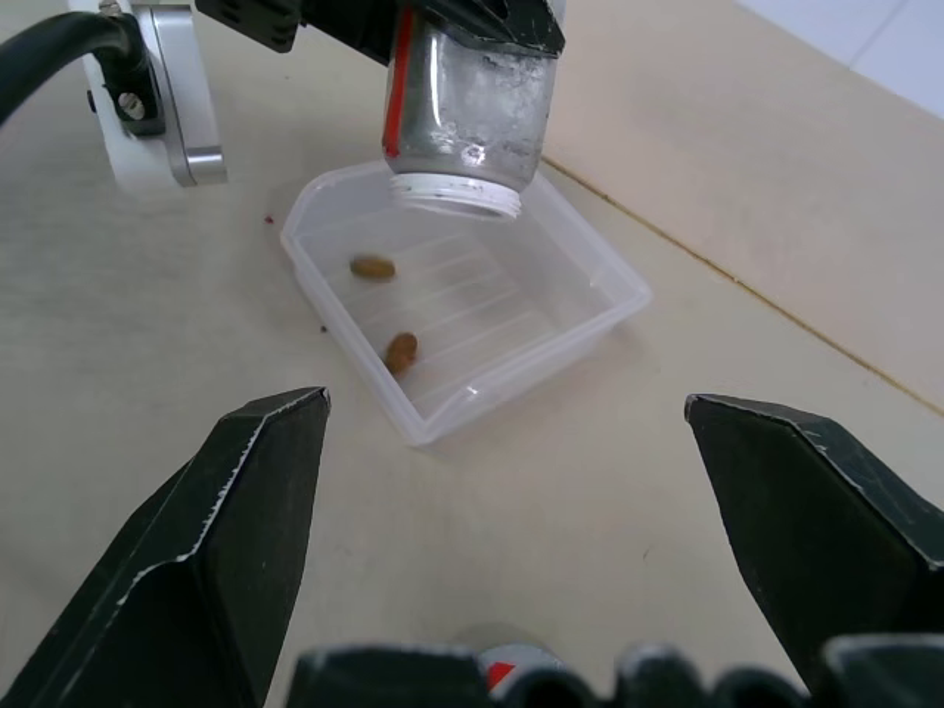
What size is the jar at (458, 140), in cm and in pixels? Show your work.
Actual size ≈ 4.3 cm
Opposite edges: (445, 211), (477, 49)
Size in the image = √((477 - 445)² + (211 - 49)²) = 165 px
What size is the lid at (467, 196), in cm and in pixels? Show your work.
Actual size ≈ 3.6 cm
Opposite edges: (392, 187), (519, 203)
Size in the image = √((519 - 392)² + (203 - 187)²) = 128 px
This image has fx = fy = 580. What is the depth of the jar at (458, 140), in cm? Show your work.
Distance from the camera = focal length · actual size / size in the image = 580 · 4.3 / 165 = 15.1 cm
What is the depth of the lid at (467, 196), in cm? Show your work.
Distance from the camera = focal length · actual size / size in the image = 580 · 3.6 / 128 = 16.3 cm
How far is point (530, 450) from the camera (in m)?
0.225
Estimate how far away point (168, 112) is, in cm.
12.8
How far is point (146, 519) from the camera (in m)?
0.062
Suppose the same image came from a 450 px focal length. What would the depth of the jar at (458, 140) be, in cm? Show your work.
Distance from the camera = focal length · actual size / size in the image = 450 · 4.3 / 165 = 11.7 cm
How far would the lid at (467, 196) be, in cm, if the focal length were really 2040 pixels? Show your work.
Distance from the camera = focal length · actual size / size in the image = 2040 · 3.6 / 128 = 57.4 cm
